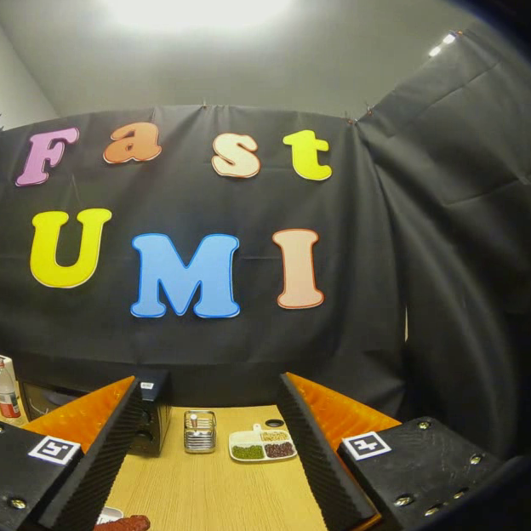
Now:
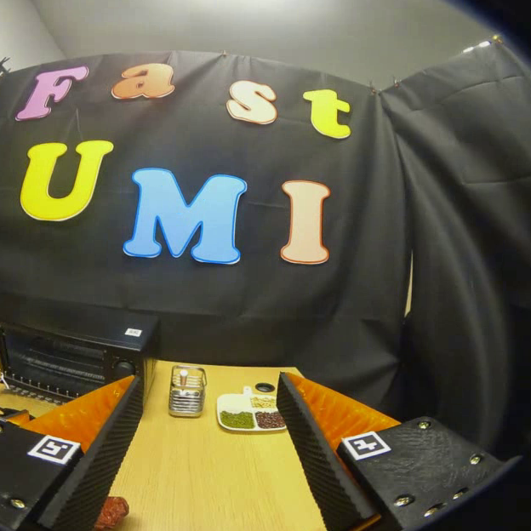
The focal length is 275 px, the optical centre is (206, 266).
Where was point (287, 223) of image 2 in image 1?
[280, 272]
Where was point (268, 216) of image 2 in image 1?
[262, 268]
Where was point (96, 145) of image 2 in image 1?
[96, 214]
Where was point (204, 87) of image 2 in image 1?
[189, 144]
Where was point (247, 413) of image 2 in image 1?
[257, 446]
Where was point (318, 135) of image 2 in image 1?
[301, 180]
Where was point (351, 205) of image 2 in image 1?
[340, 245]
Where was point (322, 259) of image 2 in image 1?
[317, 302]
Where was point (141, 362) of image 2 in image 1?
[156, 409]
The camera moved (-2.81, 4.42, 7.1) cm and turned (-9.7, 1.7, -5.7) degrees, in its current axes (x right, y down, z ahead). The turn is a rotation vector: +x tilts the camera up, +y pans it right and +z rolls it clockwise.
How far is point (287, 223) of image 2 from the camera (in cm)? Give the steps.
Same point in image 1: (280, 272)
Lens distortion: too large to triangulate
Depth by eye: about 80.3 cm
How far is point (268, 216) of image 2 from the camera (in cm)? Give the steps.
Same point in image 1: (262, 268)
Lens distortion: too large to triangulate
Depth by eye: about 80.1 cm
